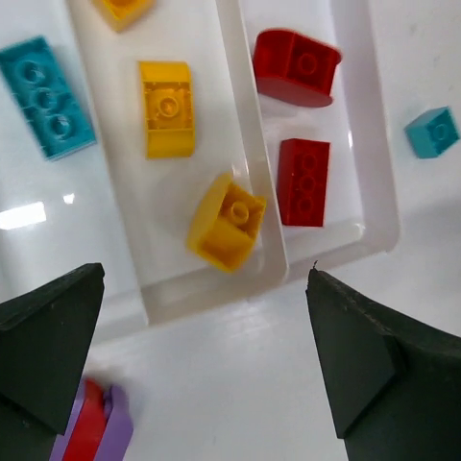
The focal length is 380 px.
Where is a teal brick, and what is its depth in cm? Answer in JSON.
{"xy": [43, 96], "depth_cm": 21.3}
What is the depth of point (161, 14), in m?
0.245
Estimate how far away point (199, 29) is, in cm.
25.4
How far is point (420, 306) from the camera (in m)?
0.353
